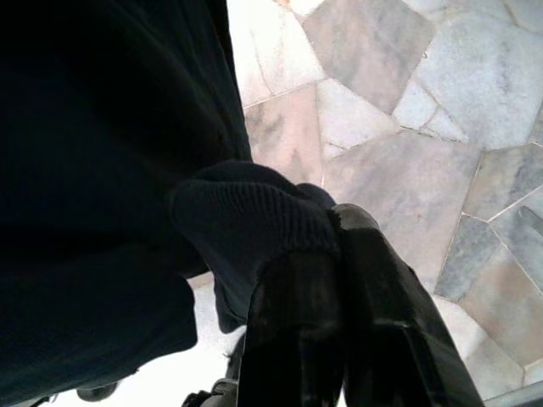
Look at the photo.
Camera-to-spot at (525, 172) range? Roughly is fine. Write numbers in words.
seventy-three centimetres

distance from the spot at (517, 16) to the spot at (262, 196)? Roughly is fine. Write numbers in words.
one hundred five centimetres

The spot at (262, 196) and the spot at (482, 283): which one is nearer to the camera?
the spot at (262, 196)

